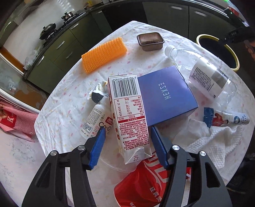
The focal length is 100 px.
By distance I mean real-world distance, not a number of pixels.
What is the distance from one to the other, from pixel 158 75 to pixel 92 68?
0.204 meters

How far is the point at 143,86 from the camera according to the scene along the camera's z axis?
0.455 feet

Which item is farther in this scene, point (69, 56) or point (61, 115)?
point (69, 56)

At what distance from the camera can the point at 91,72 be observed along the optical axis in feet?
0.891

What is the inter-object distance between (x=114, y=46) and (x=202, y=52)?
10.02 inches

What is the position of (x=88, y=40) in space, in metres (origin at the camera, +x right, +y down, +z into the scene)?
(-0.564, -0.971, 1.164)

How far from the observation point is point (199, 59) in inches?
4.95

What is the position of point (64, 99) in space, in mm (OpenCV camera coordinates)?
(-198, -19, 269)

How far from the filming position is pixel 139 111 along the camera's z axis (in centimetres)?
11.6

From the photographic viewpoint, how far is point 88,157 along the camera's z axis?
0.214 feet

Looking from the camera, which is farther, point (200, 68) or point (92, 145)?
point (200, 68)

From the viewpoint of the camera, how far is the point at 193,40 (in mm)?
533

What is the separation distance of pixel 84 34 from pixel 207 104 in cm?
156.0

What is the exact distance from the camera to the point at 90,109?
0.725ft

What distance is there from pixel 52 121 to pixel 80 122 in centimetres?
13.6

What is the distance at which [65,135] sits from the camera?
0.719ft

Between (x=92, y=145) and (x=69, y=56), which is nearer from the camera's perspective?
(x=92, y=145)

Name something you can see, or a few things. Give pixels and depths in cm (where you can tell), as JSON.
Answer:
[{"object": "red cola can", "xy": [143, 187], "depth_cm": 8.8}, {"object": "brown tray", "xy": [150, 40], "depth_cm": 24.5}, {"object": "orange brush", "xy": [103, 54], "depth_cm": 24.6}, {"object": "flowered cloth", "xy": [63, 102], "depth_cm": 26.6}, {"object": "purple box", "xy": [166, 94], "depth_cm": 12.4}, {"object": "tube", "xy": [226, 119]}]
